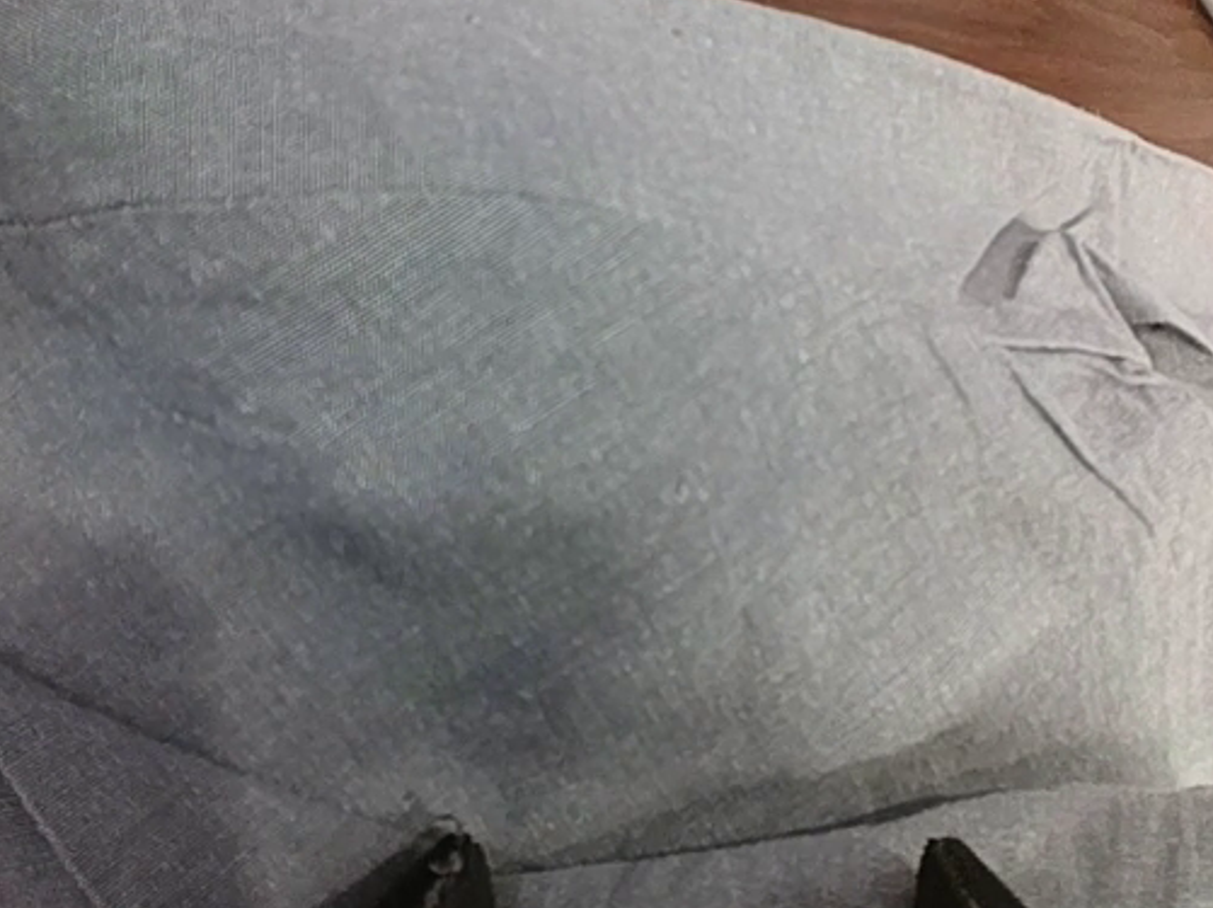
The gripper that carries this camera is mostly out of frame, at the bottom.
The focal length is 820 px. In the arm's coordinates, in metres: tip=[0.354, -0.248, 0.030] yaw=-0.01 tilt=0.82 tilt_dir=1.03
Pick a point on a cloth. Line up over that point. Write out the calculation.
Cloth: pixel (628, 412)
Where the gripper would land: (674, 868)
Gap right in the picture ≈ -0.012 m
Gap up in the picture ≈ 0.060 m
Picture right, in the arm's axes = (cos(yaw), sin(yaw)) = (cos(-0.01), sin(-0.01)) = (1.000, -0.010)
Picture up, in the arm's axes = (-sin(yaw), cos(yaw)) = (0.010, 1.000)
Move = gap right · picture right + gap up · picture up = -0.012 · (1.000, -0.010) + 0.060 · (0.010, 1.000) = (-0.011, 0.060) m
Target = tip + move = (0.354, -0.248) + (-0.011, 0.060) = (0.343, -0.188) m
Distance to move = √((-0.011)² + 0.060²) = 0.061 m
Lined up to begin with (within 0.02 m)? 0.061 ≥ 0.02, so no
